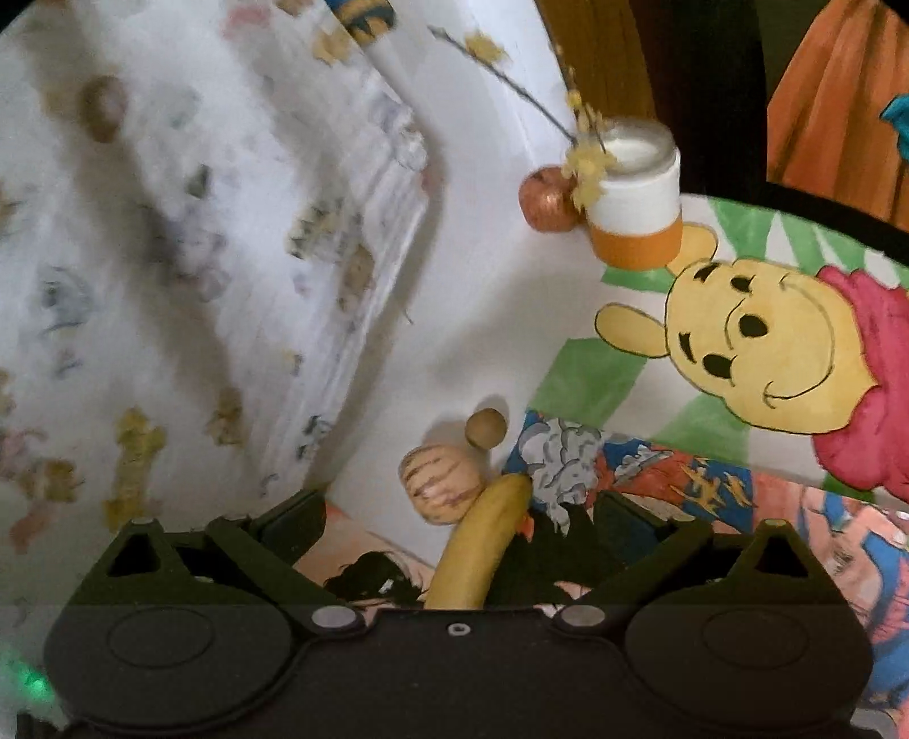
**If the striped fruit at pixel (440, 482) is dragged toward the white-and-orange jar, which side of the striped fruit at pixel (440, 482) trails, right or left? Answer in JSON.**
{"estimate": "left"}

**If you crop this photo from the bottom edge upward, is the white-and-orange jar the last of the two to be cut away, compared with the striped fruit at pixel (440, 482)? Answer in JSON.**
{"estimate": "yes"}

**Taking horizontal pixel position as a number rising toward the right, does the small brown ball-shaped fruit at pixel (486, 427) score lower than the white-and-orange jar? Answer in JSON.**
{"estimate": "yes"}

